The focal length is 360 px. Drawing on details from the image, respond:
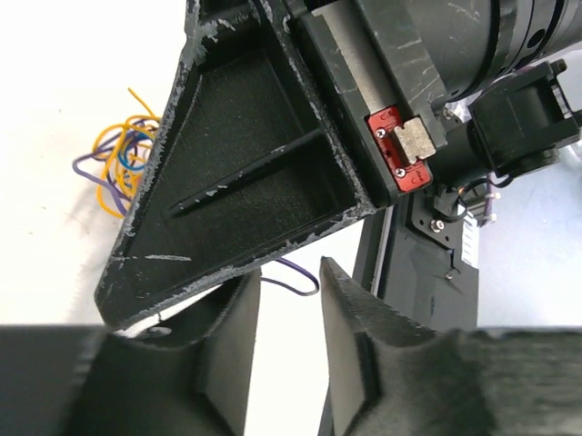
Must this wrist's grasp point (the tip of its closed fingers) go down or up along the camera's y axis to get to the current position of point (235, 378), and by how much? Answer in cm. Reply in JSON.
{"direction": "down", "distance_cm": 1.7}

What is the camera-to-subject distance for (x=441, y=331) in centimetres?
35.5

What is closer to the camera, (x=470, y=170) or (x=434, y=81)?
(x=434, y=81)

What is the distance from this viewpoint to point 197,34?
0.091 meters

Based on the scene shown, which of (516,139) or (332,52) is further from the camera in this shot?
(516,139)

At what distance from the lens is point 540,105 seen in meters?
0.302

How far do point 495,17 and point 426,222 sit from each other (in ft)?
0.985

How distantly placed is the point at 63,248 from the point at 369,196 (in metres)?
0.205

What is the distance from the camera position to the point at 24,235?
209 millimetres

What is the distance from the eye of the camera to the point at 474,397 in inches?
1.17

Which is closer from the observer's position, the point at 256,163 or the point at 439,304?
the point at 256,163

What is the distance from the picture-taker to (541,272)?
48.9 centimetres

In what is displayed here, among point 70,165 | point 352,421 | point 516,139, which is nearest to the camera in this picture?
point 352,421

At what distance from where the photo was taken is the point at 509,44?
0.110m

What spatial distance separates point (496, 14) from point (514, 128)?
256mm

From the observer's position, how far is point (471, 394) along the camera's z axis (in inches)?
1.17

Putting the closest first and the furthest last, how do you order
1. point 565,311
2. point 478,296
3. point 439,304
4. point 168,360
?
point 168,360
point 439,304
point 478,296
point 565,311

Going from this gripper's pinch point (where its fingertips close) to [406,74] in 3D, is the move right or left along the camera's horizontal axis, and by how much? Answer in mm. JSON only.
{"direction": "right", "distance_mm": 28}

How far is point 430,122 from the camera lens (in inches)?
3.30

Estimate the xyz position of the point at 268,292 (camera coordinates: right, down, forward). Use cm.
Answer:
(-1.9, 5.3, 27.9)

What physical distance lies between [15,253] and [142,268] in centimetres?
15.6

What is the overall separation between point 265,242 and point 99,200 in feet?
0.595

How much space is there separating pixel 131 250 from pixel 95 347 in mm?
76

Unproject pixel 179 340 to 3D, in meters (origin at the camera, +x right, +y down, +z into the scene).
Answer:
(-0.021, 0.022, 0.066)

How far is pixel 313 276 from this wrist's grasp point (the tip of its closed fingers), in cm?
15.6

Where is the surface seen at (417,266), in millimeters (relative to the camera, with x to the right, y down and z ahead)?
(128, 44, 367)

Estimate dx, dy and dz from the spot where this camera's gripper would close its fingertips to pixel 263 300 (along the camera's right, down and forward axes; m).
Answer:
(-0.021, 0.042, 0.125)
